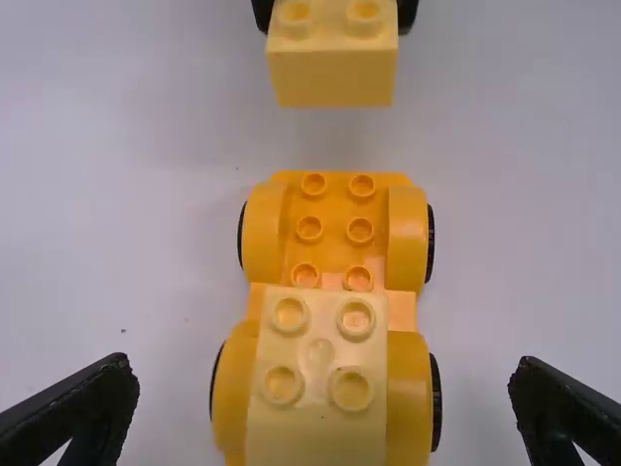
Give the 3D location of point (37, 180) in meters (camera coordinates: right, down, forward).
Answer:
(-0.120, -0.023, 0.171)

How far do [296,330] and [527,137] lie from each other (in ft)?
0.423

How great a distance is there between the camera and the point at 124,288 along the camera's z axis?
0.480 ft

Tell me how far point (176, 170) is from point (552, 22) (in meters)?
0.188

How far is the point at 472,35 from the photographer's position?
182mm

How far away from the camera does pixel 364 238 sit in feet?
0.398

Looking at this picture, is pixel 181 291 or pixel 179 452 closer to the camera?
pixel 179 452

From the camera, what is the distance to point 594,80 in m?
0.165

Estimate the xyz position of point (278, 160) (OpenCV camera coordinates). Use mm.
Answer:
(-13, -31, 163)

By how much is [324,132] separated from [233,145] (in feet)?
0.131

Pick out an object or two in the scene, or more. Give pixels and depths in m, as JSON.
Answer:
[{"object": "held block", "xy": [332, 75], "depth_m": 0.097}, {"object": "pale yellow block", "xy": [318, 431], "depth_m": 0.086}]

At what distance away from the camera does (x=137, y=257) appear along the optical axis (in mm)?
151

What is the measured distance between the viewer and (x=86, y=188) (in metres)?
0.167

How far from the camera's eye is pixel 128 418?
3.65 inches

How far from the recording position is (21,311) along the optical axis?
0.480 ft

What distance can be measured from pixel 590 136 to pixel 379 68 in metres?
0.115

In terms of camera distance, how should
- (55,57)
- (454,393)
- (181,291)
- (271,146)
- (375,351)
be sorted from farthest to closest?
(55,57) > (271,146) > (181,291) > (454,393) > (375,351)

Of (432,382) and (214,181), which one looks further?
(214,181)
